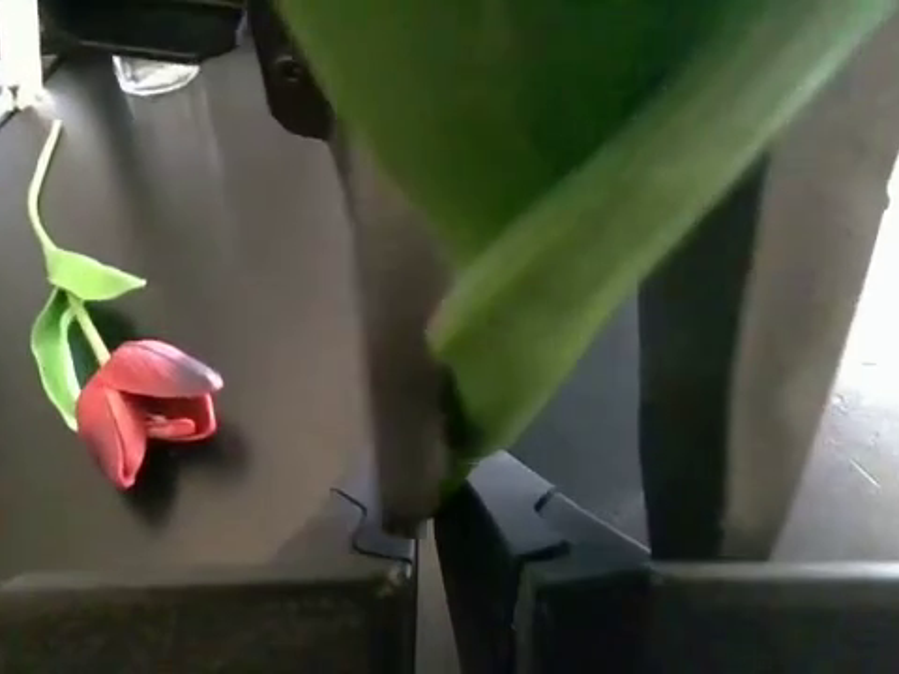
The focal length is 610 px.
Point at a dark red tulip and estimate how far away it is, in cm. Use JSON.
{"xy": [145, 401], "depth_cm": 21.0}
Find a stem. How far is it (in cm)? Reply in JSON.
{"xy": [77, 307], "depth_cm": 25.8}
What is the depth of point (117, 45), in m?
0.12
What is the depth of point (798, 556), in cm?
17.5
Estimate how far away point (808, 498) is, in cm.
18.8
